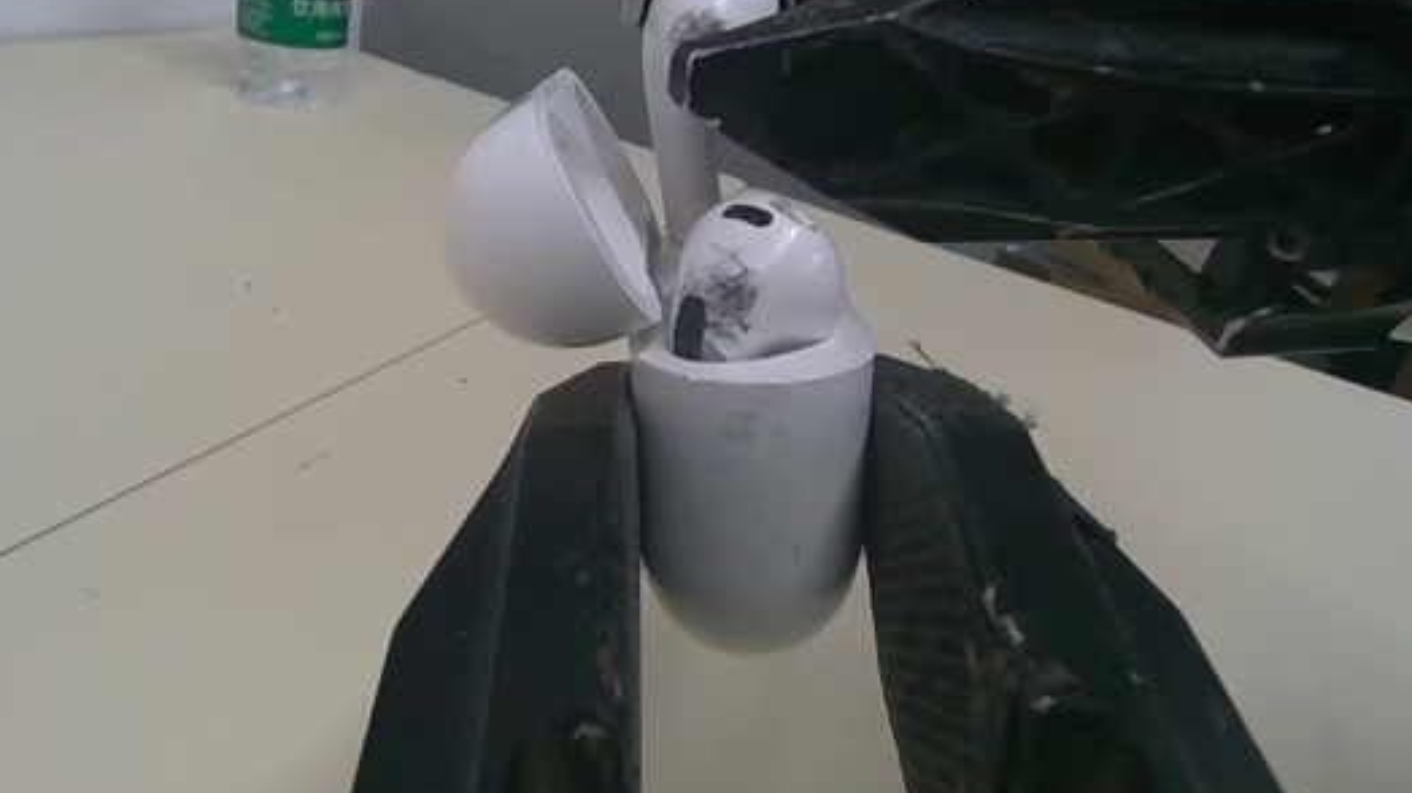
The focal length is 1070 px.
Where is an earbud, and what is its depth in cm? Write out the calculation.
Pixel: (759, 292)
Edge pixels: (679, 276), (840, 276)
Apparent size = 840 − 679 = 161 px
Actual size ≈ 1.3 cm
Depth = focal length × actual size ÷ apparent size = 1070 × 1.3 ÷ 161 = 8.6 cm
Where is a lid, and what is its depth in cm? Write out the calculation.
Pixel: (549, 219)
Edge pixels: (495, 125), (603, 342)
Apparent size = √((603 − 495)² + (342 − 125)²) = 242 px
Actual size ≈ 2.0 cm
Depth = focal length × actual size ÷ apparent size = 1070 × 2.0 ÷ 242 = 8.8 cm
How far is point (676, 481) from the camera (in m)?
0.084
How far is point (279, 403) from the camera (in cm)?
33.4
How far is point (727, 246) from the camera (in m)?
0.082
